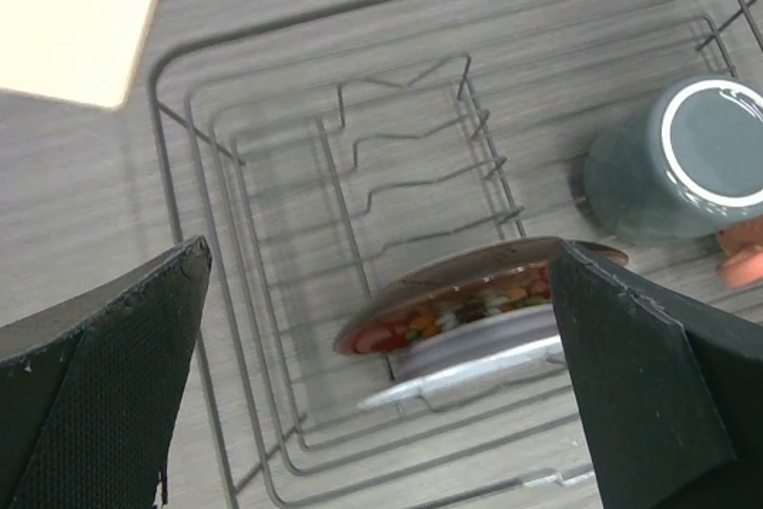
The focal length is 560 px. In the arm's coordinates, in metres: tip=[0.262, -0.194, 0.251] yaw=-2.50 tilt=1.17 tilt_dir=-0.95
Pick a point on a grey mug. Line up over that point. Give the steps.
Grey mug: at (696, 164)
Going straight down, the gripper lands at: (376, 297)
Offset right in the image ≈ 0.167 m
Offset up in the image ≈ 0.067 m
Image right, in the arm's axes = (cos(yaw), sin(yaw)) = (cos(-2.50), sin(-2.50)) = (-0.801, -0.598)
Image up, in the arm's axes = (-sin(yaw), cos(yaw)) = (0.598, -0.801)
Move = offset right · image right + offset up · image up = 0.167 · (-0.801, -0.598) + 0.067 · (0.598, -0.801) = (-0.094, -0.154) m
Target = tip + move = (0.262, -0.194) + (-0.094, -0.154) = (0.168, -0.348) m
Length of the move = √((-0.094)² + (-0.154)²) = 0.180 m
Lined up before moving (within 0.02 m)? 0.180 ≥ 0.02, so no
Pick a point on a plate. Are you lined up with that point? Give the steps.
Plate: at (464, 288)
Going straight down, the gripper lands at: (376, 297)
Offset right in the image ≈ 0.038 m
Offset up in the image ≈ 0.001 m
Image right, in the arm's axes = (cos(yaw), sin(yaw)) = (cos(-2.50), sin(-2.50)) = (-0.801, -0.598)
Image up, in the arm's axes = (-sin(yaw), cos(yaw)) = (0.598, -0.801)
Move = offset right · image right + offset up · image up = 0.038 · (-0.801, -0.598) + 0.001 · (0.598, -0.801) = (-0.030, -0.024) m
Target = tip + move = (0.262, -0.194) + (-0.030, -0.024) = (0.232, -0.218) m
Length of the move = √((-0.030)² + (-0.024)²) = 0.038 m
Lined up (within 0.02 m)? 0.038 ≥ 0.02, so no
